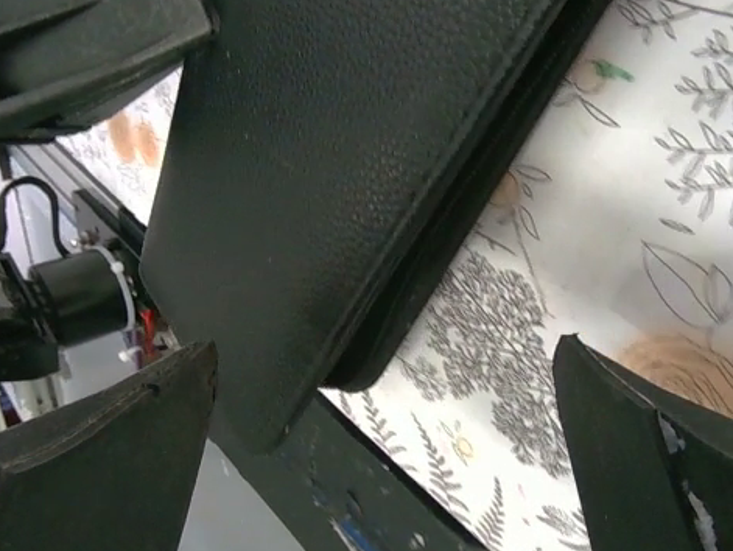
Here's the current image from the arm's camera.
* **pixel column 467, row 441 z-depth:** 22.6 cm
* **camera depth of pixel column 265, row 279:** 18.1 cm
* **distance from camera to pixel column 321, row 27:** 14.4 cm
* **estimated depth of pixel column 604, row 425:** 11.3 cm
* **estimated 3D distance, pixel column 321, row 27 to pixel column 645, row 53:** 7.5 cm
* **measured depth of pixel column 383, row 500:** 29.2 cm
